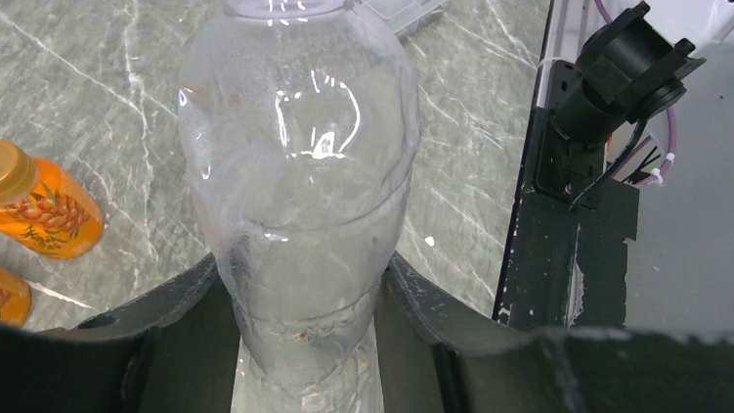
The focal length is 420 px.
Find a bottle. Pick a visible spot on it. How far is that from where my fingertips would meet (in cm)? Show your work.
Where the fingertips would meet: pixel (312, 247), depth ≈ 14.9 cm
Bottle: pixel (36, 204), depth ≈ 30.3 cm
Ahead = object depth - fingertip depth = 30.3 - 14.9 = 15.4 cm
Right of the fingertips ≈ -20.7 cm
Down from the fingertips ≈ -1.3 cm
Total distance = √(ahead² + right² + down²) = √(15.4² + (-20.7)² + (-1.3)²) = 25.8 cm
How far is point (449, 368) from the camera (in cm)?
5.2
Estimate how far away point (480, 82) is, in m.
0.510
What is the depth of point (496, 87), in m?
0.509
